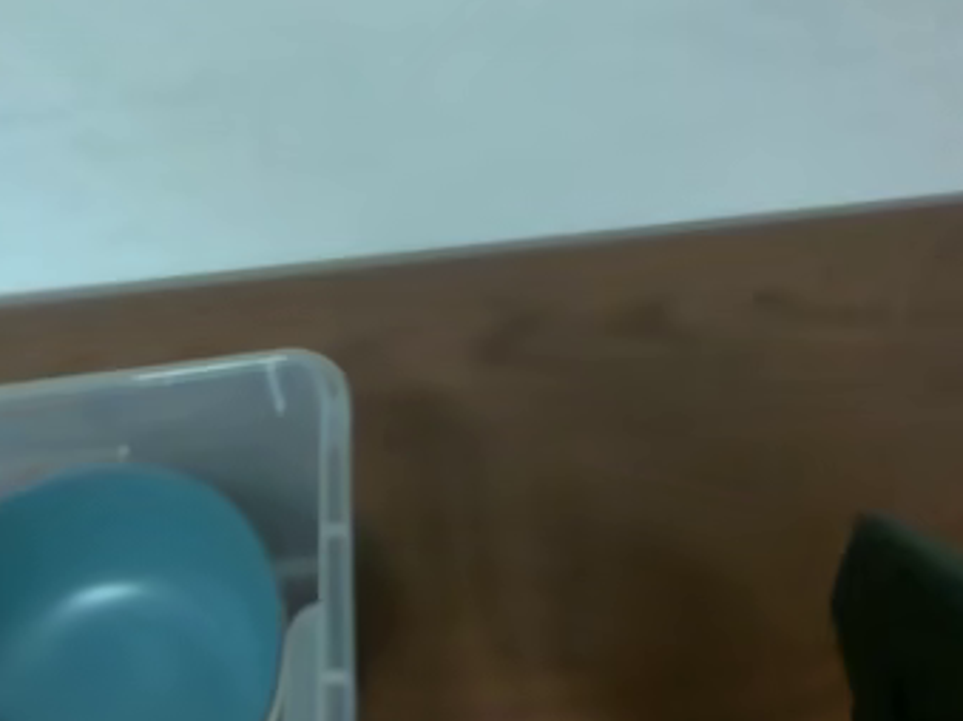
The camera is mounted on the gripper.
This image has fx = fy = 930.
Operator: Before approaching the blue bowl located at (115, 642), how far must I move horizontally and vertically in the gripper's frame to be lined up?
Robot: It's 11.7 cm left and 25.2 cm down in the gripper's frame.
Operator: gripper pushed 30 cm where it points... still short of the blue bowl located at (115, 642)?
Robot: no
